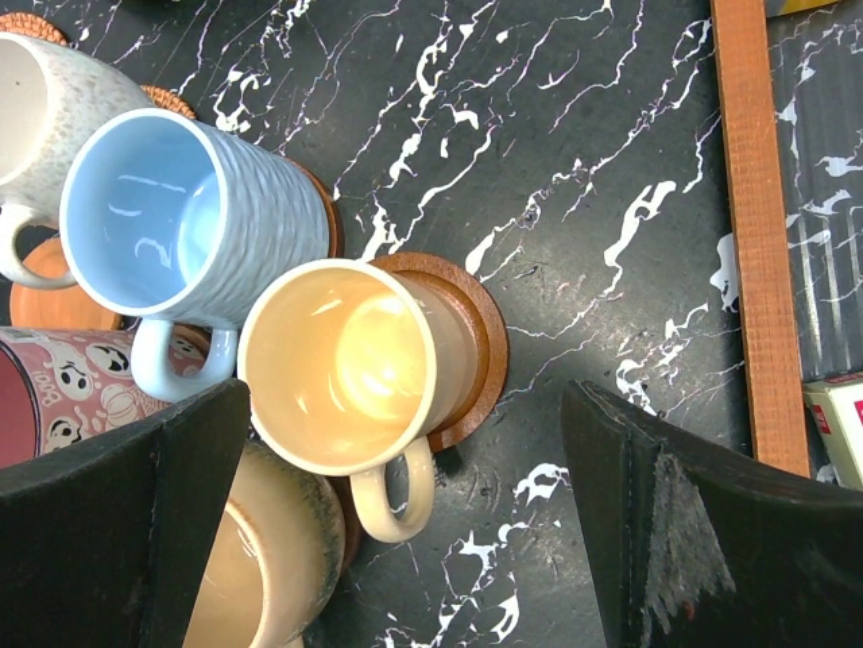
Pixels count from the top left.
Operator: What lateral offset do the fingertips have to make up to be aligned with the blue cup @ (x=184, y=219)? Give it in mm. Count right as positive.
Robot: -135
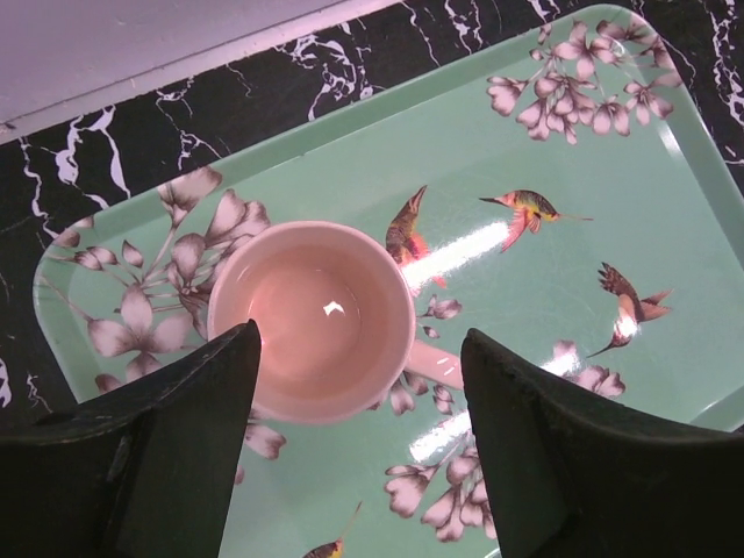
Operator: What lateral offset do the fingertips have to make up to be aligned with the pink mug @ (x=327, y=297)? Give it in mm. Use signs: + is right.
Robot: -21
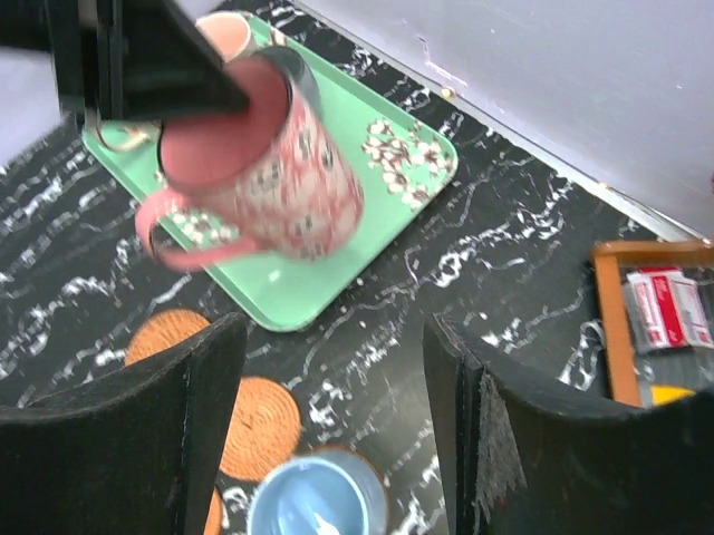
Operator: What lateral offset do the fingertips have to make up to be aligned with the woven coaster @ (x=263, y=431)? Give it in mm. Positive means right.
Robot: -83
